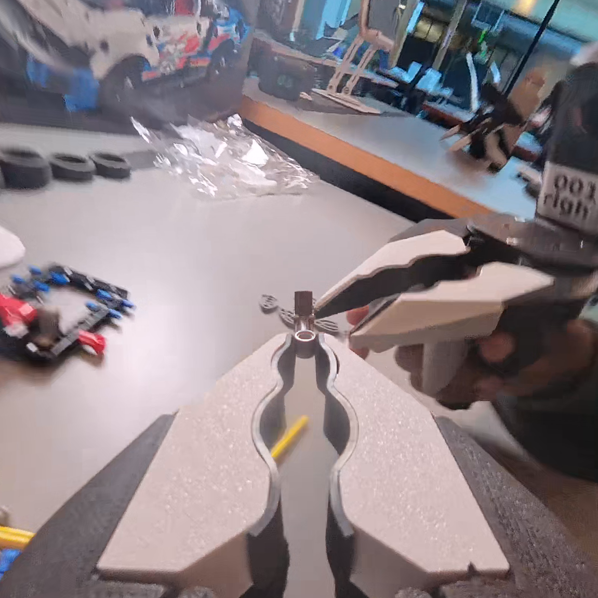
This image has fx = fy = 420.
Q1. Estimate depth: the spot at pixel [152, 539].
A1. 2.5 in

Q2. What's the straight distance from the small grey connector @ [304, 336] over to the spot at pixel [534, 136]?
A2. 121.3 in

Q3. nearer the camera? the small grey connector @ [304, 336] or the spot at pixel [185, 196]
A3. the small grey connector @ [304, 336]

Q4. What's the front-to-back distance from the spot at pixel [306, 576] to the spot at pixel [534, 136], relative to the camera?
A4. 100.3 in

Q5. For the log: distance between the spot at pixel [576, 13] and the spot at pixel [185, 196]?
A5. 245.9 in

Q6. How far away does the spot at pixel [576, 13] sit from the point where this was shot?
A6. 201.4 in

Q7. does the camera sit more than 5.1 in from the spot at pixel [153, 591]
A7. no

